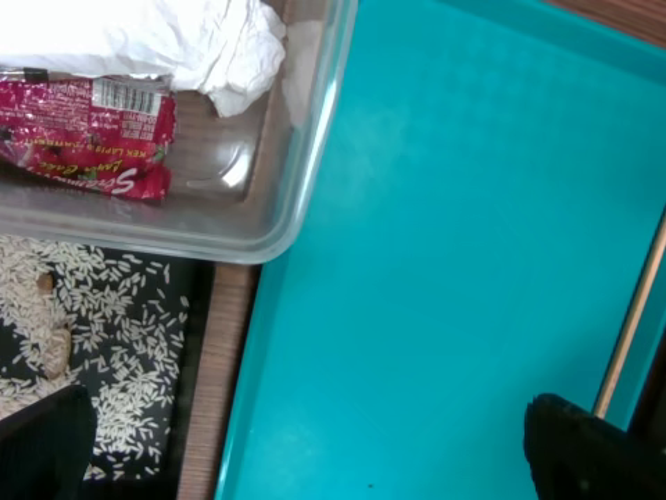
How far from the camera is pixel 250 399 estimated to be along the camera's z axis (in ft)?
0.933

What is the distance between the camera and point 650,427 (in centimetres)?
37.2

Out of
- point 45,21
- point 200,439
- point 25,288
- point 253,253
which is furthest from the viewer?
point 200,439

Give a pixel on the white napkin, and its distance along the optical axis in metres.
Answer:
[144,34], 0.210 metres

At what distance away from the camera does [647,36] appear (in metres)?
0.312

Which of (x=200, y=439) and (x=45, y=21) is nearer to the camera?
(x=45, y=21)

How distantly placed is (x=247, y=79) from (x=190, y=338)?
15.2cm

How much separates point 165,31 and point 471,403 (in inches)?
11.99

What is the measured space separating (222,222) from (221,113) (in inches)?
2.75

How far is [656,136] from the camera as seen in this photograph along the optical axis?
0.328 meters

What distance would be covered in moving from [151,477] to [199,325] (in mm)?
105

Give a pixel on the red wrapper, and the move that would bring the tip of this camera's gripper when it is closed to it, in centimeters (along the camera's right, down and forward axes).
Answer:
(32, 125), offset (-13.9, -9.4, 11.4)

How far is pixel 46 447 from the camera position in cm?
7.5

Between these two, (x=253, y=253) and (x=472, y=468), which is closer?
(x=253, y=253)

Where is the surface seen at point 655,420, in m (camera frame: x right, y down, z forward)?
(0.258, 0.136, 0.369)

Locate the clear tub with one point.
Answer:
[299, 181]

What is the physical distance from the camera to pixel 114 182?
0.727 ft

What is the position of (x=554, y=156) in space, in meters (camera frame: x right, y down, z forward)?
(0.149, -0.063, 0.310)

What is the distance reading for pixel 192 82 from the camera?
0.756 ft

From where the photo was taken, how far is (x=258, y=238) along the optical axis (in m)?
0.175
